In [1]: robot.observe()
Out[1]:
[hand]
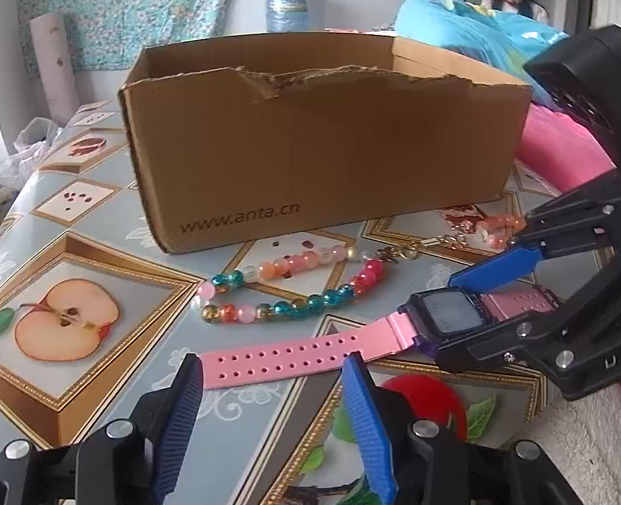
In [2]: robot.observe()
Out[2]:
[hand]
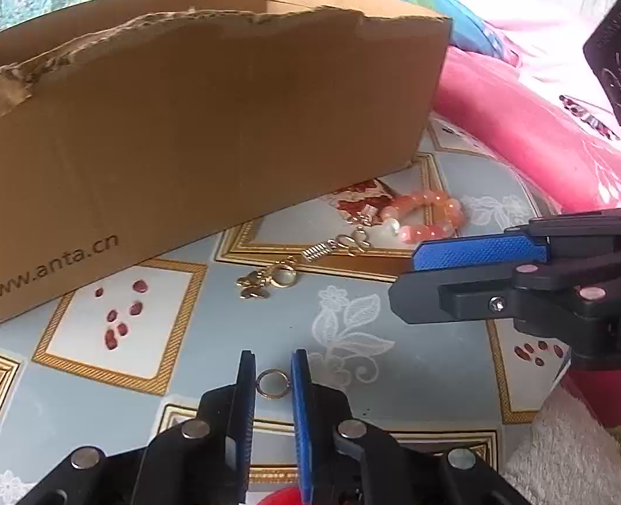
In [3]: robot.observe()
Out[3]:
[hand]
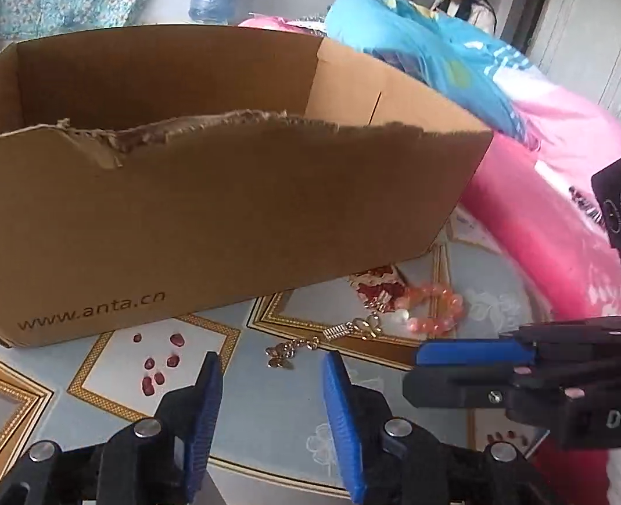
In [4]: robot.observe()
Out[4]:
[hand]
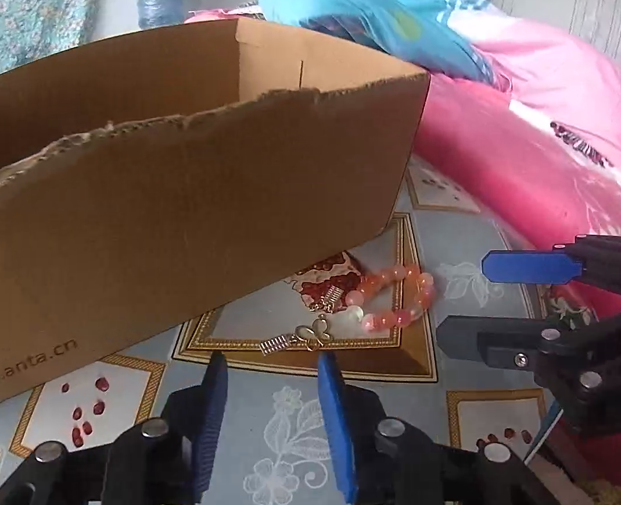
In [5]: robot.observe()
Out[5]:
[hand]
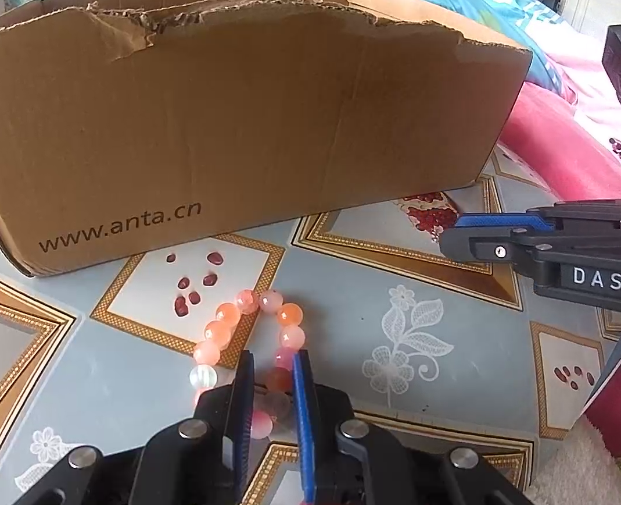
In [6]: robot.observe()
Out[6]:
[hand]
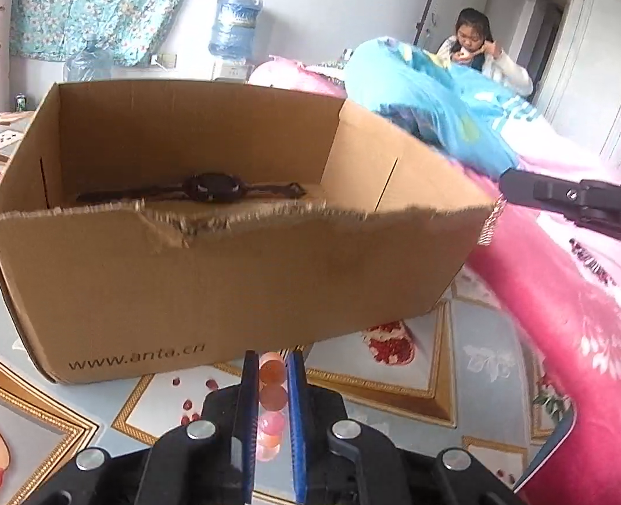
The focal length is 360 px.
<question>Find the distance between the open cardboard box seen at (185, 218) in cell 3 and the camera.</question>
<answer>5.4 inches</answer>
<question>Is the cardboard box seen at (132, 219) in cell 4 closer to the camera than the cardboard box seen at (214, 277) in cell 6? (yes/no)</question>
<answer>Yes</answer>
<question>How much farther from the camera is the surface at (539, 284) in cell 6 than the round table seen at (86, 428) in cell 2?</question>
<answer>10.2 inches</answer>
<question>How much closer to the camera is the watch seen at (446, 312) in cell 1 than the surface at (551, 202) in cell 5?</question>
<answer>3.7 inches</answer>
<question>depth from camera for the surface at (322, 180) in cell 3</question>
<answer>6.4 inches</answer>
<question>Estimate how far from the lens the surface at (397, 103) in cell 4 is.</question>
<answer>6.5 inches</answer>
